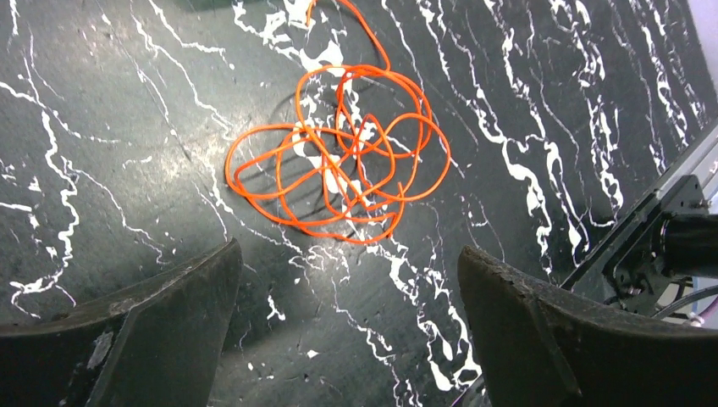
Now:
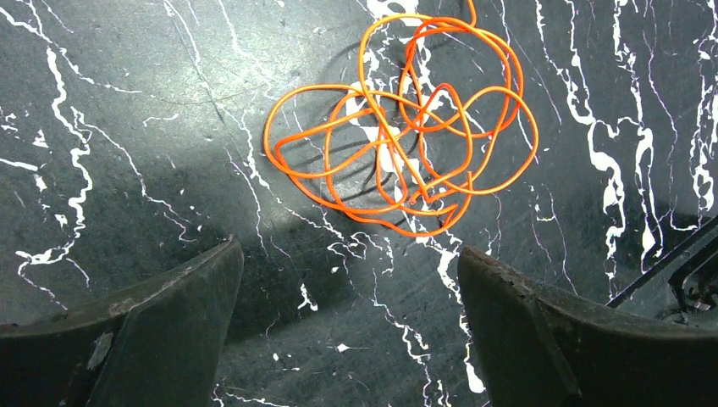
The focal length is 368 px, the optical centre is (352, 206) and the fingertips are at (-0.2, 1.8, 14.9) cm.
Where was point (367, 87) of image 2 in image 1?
[308, 124]
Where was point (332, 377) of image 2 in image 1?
[305, 383]
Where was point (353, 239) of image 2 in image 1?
[311, 252]
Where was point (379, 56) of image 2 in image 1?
[316, 100]
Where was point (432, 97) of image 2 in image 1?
[361, 128]
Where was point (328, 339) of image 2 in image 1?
[298, 346]
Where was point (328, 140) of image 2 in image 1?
[279, 167]
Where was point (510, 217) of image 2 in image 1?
[447, 224]
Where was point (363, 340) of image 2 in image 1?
[330, 345]
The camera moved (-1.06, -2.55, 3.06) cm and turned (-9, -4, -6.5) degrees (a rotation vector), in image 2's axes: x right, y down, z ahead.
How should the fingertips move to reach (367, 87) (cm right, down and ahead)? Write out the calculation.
Same point in image 1: (308, 124)
Lens distortion: small
With the camera's turn undone = (308, 124) rotated by (9, 4, 6.5) degrees = (346, 58)
Parallax in y = 58 - 87 = -29 px
Pixels from centre = 58 - 206 = -148 px
Depth = (focal length · move down - pixels from centre · move ahead) / parallax = (368 · (-2.55) - (-148) · 3.06) / (-29) = (-938.4 - (-452.88)) / (-29) = -485.52 / (-29) = 16.7 cm
Right of the camera = (x - centre x) · depth / focal length = (367 - 352) · 16.7 / 368 = 0.7 cm
Down from the camera = (y - centre y) · depth / focal length = (87 - 206) · 16.7 / 368 = -5.4 cm
From the fingertips = (right, down, depth) - fingertips = (0.7, -5.4, 16.7) - (-0.2, 1.8, 14.9) = (0.9, -7.2, 1.8) cm
Between the fingers? no
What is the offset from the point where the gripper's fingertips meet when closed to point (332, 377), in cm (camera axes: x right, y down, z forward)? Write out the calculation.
Same point in image 1: (305, 383)
Lens distortion: small
With the camera's turn undone = (305, 383) rotated by (9, 4, 6.5) degrees = (318, 311)
Parallax in y = 311 - 377 = -66 px
Pixels from centre = 311 - 206 = 105 px
Depth = (focal length · move down - pixels from centre · move ahead) / parallax = (368 · (-2.55) - 105 · 3.06) / (-66) = (-938.4 - 321.3) / (-66) = -1259.7 / (-66) = 19.1 cm
Right of the camera = (x - centre x) · depth / focal length = (332 - 352) · 19.1 / 368 = -1.0 cm
Down from the camera = (y - centre y) · depth / focal length = (377 - 206) · 19.1 / 368 = 8.9 cm
From the fingertips = (right, down, depth) - fingertips = (-1.0, 8.9, 19.1) - (-0.2, 1.8, 14.9) = (-0.8, 7.1, 4.2) cm
Between the fingers? no
